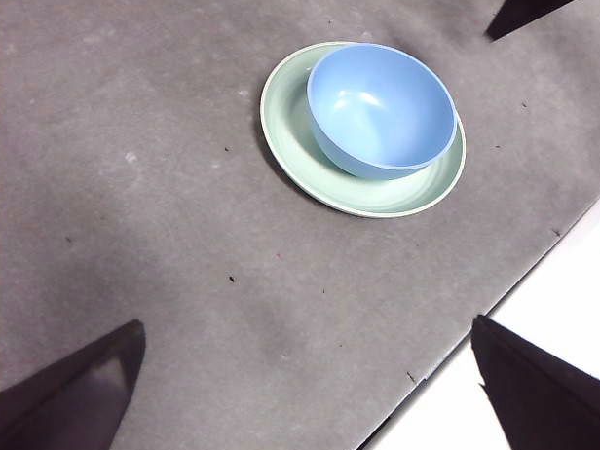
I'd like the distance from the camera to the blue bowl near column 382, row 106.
44.0 cm
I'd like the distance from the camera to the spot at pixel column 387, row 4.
53.3 cm
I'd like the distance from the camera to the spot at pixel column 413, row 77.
41.7 cm
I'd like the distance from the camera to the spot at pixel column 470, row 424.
33.3 cm
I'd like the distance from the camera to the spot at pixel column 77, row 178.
35.8 cm
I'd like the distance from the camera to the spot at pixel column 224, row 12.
47.2 cm
